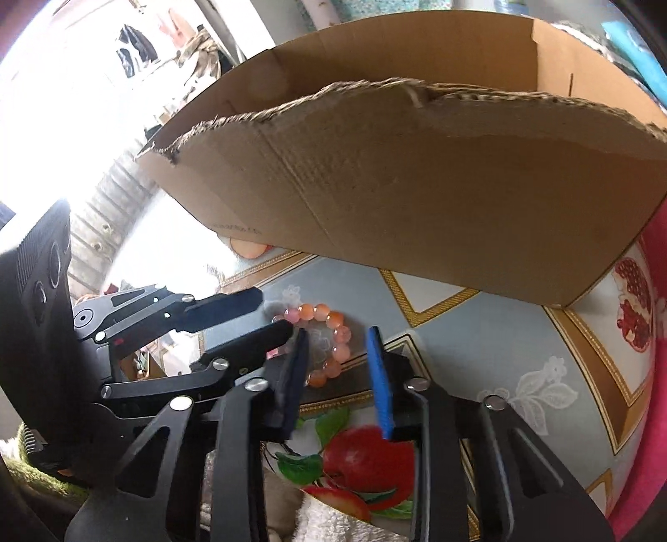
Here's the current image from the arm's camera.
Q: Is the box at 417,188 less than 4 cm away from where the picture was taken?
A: No
